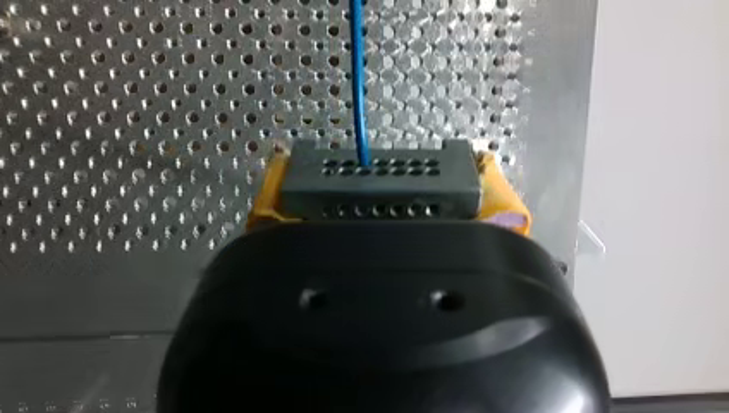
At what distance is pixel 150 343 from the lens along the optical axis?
15.53 inches

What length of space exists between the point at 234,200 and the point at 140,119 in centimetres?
8.5

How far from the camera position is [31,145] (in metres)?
0.359

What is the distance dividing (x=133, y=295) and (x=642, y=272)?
1.355 feet

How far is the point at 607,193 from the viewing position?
421 mm

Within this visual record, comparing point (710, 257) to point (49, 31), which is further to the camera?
point (710, 257)

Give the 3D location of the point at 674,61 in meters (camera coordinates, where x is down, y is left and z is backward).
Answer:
(-0.116, -0.240, -0.398)

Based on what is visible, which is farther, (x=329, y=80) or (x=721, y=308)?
(x=721, y=308)

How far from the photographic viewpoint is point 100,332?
39.0 cm

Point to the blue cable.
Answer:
(358, 78)

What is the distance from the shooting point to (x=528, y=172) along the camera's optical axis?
39.5cm

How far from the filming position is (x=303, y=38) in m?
0.361

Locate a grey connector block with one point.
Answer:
(379, 171)

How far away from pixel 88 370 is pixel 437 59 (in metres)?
0.351

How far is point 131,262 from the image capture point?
381 millimetres

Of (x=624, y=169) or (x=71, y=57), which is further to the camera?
(x=624, y=169)

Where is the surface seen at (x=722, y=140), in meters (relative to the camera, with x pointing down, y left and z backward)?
(-0.058, -0.289, -0.414)

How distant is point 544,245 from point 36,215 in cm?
37.8

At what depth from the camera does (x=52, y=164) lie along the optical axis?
0.363 meters
